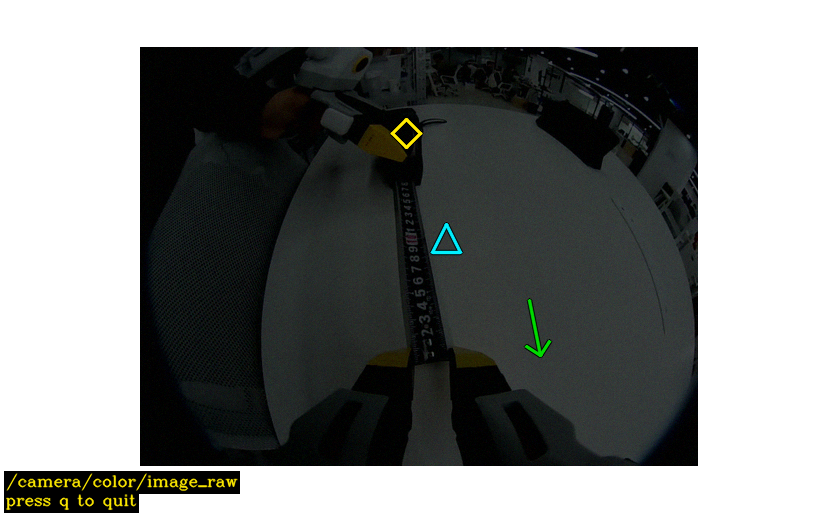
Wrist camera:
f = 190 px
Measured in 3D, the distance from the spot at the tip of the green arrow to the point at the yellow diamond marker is 9.5 inches.
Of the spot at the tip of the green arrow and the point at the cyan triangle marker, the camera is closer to the spot at the tip of the green arrow.
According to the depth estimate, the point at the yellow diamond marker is 6.2 inches from the camera.
